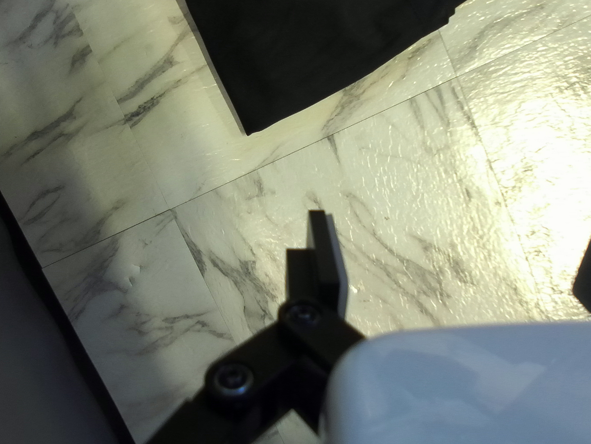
Input: What's the z-distance of the spot at pixel (333, 121) from the camera? Measure in cm. Number only.
Output: 44.1
Input: Depth reading at the t-shirt at (318, 58)? Measure in cm. Number only.
Output: 40.6
Input: Find the distance between the spot at pixel (447, 304) and the camera. Measure in cm. Number only.
Output: 46.4
